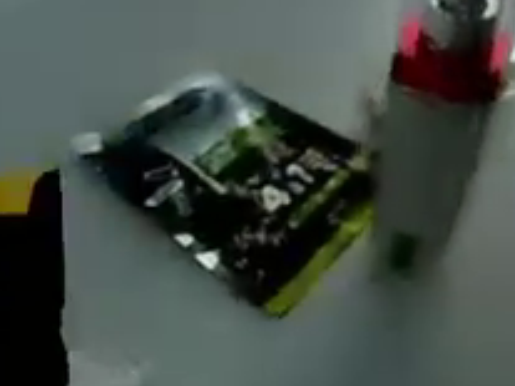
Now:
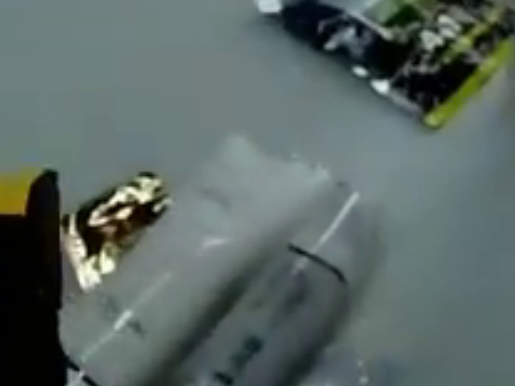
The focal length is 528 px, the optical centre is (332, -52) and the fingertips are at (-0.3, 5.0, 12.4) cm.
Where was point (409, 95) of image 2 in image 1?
[245, 273]
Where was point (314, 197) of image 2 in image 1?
out of view
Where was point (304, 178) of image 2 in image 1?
[110, 378]
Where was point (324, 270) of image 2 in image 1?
out of view
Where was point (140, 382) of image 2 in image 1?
out of view
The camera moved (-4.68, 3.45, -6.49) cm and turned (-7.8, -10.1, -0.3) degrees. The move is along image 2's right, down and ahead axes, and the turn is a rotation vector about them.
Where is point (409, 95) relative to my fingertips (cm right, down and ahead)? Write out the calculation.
Match in image 1: (245, 273)
Lens distortion: too large to triangulate
Depth ≈ 29.5 cm
Right of the camera ≈ 4.4 cm
Down from the camera ≈ 8.5 cm
Offset = (right, down, depth) - fingertips = (4.4, 8.5, 29.5) - (-0.3, 5.0, 12.4) = (4.7, 3.5, 17.1) cm
Between the fingers? no
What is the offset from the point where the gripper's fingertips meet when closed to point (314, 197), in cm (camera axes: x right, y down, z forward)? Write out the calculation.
Match in image 1: out of view, so can't triangulate
Depth ≈ 22.5 cm
Right of the camera ≈ -0.8 cm
Down from the camera ≈ 11.5 cm
Offset = (right, down, depth) - fingertips = (-0.8, 11.5, 22.5) - (-0.3, 5.0, 12.4) = (-0.5, 6.5, 10.1) cm
Between the fingers? no
